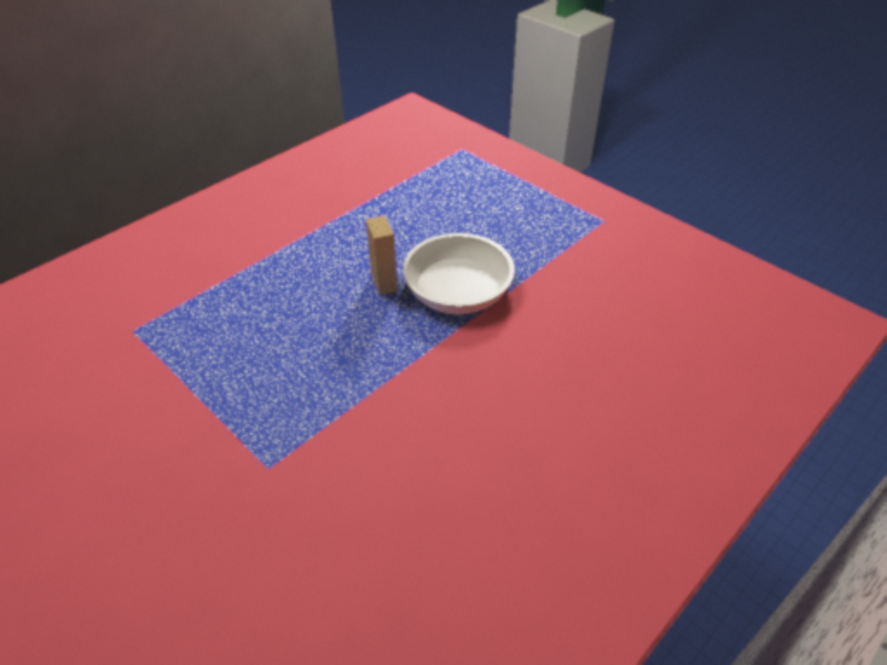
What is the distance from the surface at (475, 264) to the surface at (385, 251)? Around 12.2cm
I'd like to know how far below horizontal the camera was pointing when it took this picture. Around 46 degrees
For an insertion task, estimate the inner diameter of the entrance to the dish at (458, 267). Around 11.2cm
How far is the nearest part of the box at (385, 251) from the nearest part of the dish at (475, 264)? Around 0.7cm
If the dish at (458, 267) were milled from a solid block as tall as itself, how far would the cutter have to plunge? Around 2.4cm
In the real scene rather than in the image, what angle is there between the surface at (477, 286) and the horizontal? Around 0 degrees
